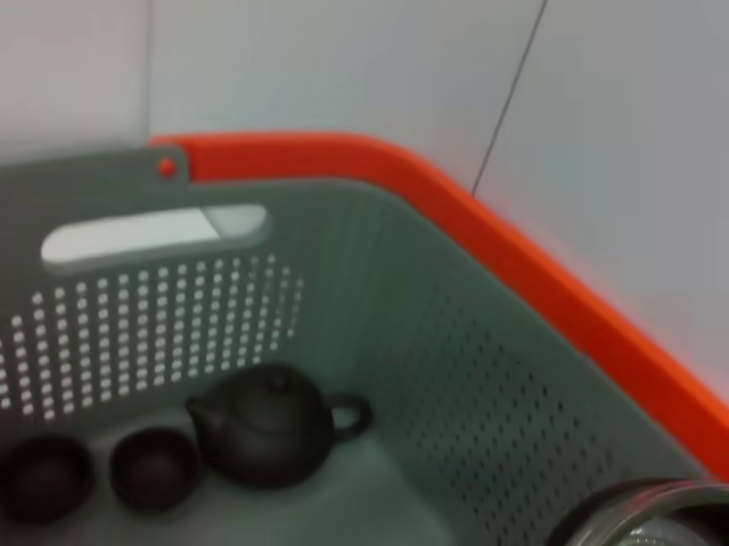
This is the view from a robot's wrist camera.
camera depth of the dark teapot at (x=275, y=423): 0.380 m
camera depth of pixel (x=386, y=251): 0.389 m
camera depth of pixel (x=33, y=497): 0.349 m
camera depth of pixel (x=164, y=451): 0.382 m
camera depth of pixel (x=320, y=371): 0.451 m
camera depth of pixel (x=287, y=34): 0.458 m
